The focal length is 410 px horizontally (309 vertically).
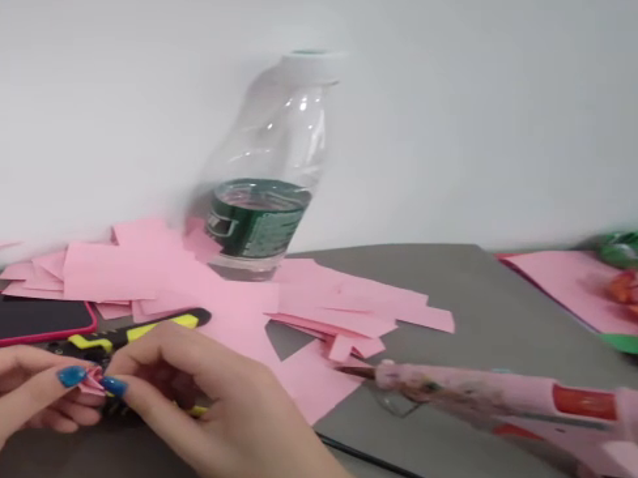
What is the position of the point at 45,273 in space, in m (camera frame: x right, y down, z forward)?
(-0.196, 0.033, 0.295)

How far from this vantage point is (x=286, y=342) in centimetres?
33.5

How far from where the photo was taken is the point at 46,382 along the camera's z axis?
6.19 inches

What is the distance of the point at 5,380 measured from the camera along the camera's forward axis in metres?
0.167

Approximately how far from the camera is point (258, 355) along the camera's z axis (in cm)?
31.7

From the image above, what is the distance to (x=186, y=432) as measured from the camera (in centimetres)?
17.3

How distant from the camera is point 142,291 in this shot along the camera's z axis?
1.028 feet

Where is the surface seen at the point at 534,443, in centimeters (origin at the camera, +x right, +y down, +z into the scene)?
(10.8, 15.6, 33.0)

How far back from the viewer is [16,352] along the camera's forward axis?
167mm

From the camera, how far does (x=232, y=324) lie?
1.085 ft

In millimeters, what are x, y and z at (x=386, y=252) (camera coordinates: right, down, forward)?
(56, 18, 492)

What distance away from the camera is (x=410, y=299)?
42.3 centimetres
